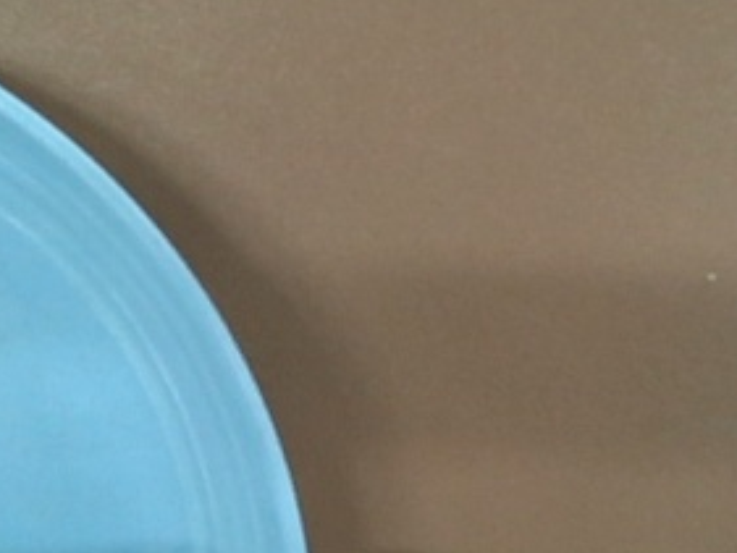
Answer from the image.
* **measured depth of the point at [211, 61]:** 16.6cm.
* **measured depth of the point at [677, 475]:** 17.4cm.
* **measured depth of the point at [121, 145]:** 16.7cm.
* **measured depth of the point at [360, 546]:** 17.4cm.
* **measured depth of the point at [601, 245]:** 16.9cm.
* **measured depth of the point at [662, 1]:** 16.6cm.
